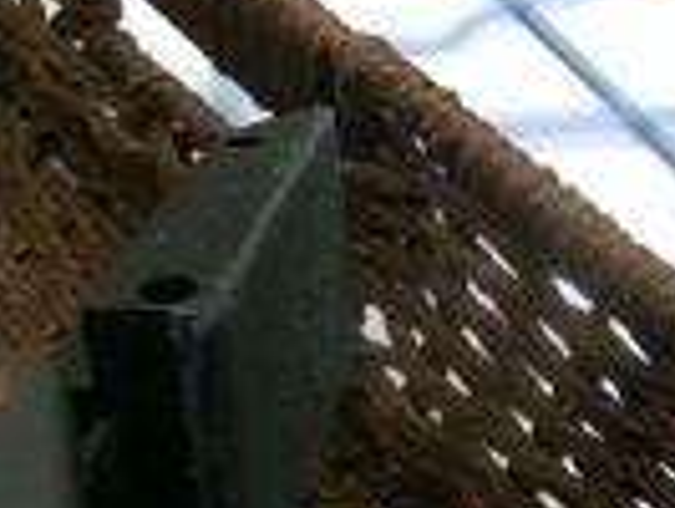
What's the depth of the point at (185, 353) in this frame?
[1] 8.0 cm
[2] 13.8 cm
1
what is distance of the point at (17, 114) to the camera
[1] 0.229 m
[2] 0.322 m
2
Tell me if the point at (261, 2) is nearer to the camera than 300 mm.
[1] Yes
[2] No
1
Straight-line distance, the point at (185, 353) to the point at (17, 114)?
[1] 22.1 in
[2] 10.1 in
2
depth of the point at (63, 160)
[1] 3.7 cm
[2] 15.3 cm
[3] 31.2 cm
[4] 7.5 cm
3
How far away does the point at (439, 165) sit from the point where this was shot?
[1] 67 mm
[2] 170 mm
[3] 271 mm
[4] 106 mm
2
